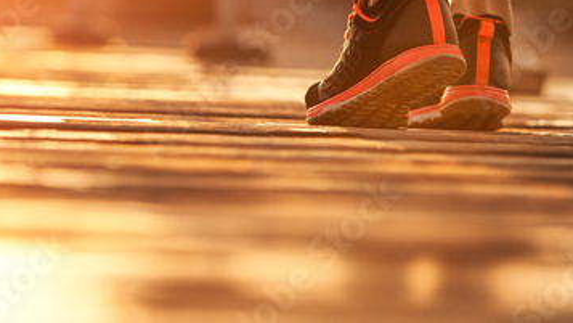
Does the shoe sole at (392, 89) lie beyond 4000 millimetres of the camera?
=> no
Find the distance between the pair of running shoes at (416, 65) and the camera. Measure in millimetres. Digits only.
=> 1824
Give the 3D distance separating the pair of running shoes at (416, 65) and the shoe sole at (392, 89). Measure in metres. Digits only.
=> 0.043
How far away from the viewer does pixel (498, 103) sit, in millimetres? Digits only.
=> 1959
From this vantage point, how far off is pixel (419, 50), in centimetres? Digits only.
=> 183.0
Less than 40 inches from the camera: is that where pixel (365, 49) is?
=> no
